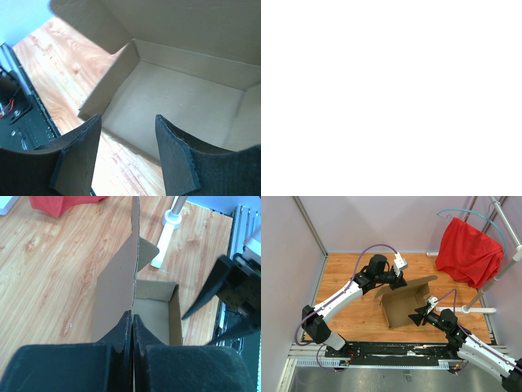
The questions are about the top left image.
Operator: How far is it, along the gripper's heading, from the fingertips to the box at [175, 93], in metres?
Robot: 0.125 metres
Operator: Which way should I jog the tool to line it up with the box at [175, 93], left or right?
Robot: right
